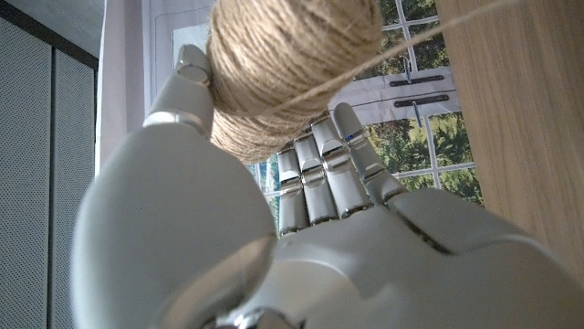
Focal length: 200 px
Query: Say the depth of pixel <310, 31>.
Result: 7.2 centimetres
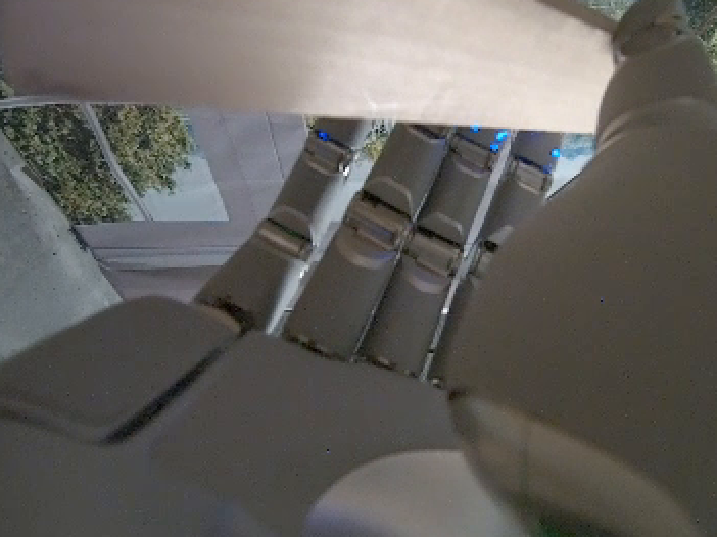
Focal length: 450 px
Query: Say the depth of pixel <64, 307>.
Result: 91.2 centimetres
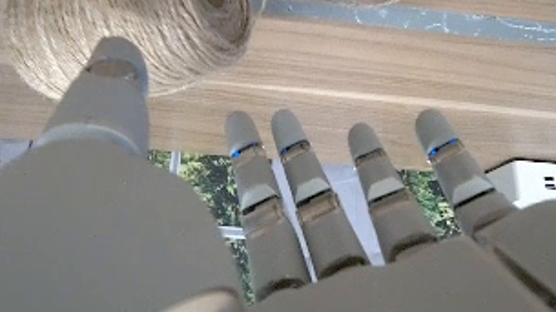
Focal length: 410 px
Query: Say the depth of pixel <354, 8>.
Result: 24.4 centimetres
